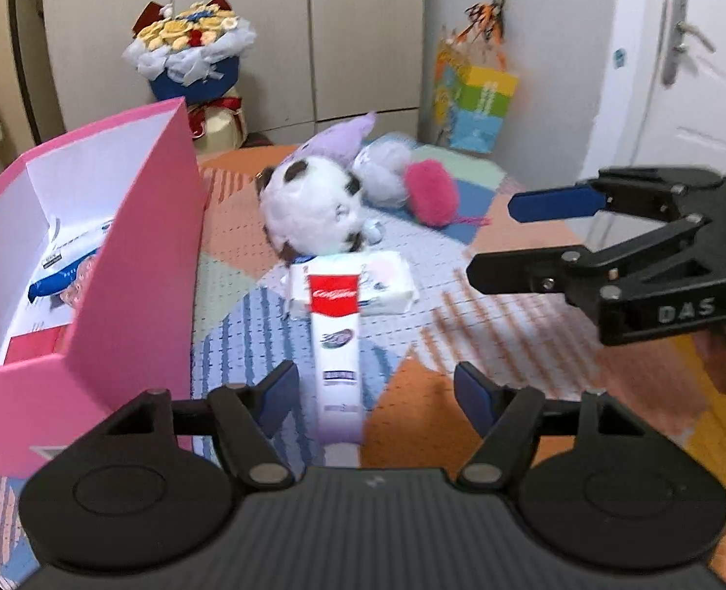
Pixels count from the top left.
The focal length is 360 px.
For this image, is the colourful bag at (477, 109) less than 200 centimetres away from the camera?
yes
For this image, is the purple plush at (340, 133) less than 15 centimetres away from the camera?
no
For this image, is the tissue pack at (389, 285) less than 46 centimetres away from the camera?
yes
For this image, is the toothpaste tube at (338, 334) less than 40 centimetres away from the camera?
yes
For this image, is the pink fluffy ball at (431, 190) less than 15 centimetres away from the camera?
no
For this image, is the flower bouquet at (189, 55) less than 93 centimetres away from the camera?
yes
